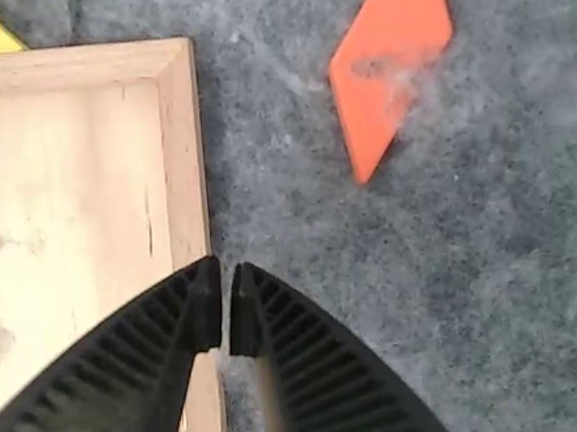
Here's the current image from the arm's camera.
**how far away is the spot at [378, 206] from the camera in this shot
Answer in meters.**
0.172 meters

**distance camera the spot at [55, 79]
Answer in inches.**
6.3 inches

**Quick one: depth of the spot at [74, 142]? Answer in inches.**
6.6 inches

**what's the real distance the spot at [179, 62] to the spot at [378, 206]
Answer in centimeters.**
7.0 centimeters

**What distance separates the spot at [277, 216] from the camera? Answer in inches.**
6.8 inches

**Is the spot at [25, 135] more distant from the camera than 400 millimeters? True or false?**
false

